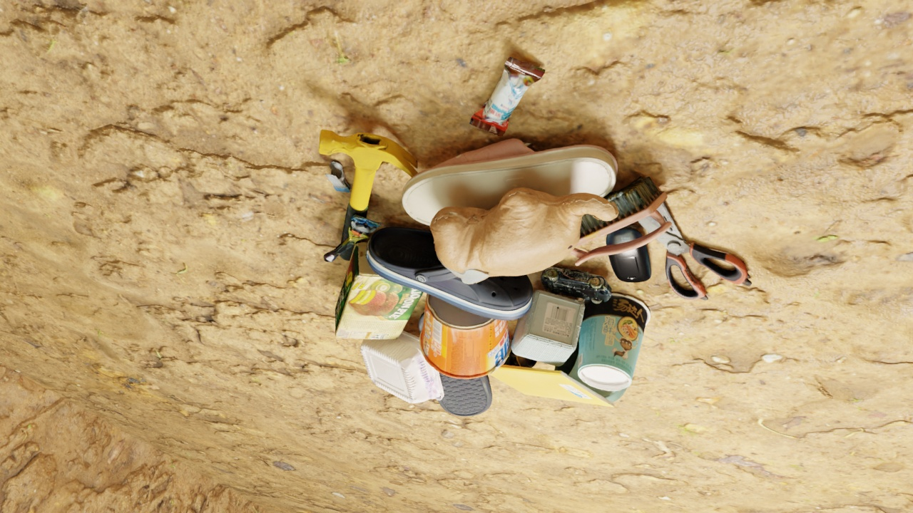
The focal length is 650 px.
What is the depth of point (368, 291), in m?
1.044
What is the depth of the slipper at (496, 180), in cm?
80.6
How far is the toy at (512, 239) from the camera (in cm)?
77.4
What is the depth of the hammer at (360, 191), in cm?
92.4
